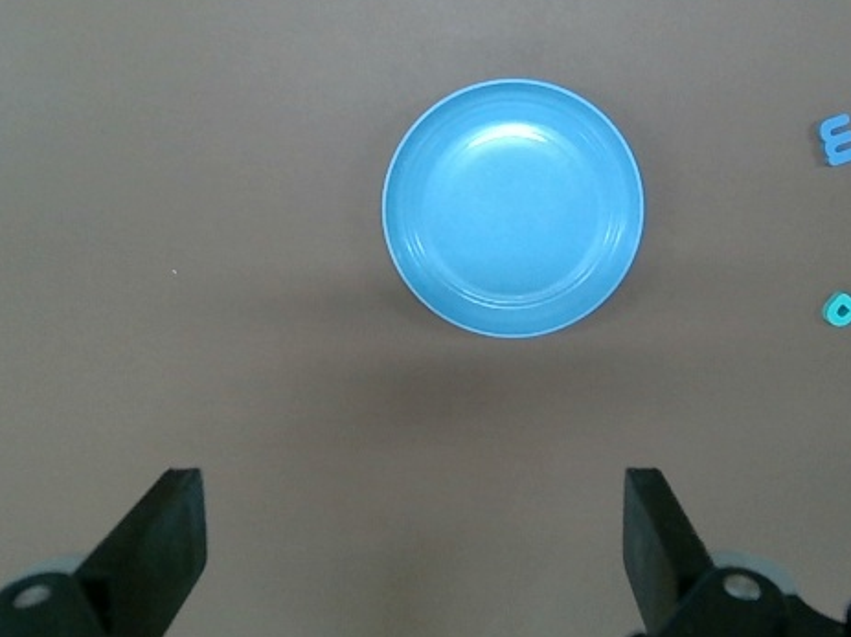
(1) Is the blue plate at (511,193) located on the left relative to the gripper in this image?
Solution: No
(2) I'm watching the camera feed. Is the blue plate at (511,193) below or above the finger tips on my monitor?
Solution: Above
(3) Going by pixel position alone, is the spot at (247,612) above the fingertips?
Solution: No
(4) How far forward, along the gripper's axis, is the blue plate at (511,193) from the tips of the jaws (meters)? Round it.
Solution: 0.40 m
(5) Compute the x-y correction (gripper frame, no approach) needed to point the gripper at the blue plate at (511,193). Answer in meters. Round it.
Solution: Right by 0.05 m, up by 0.04 m
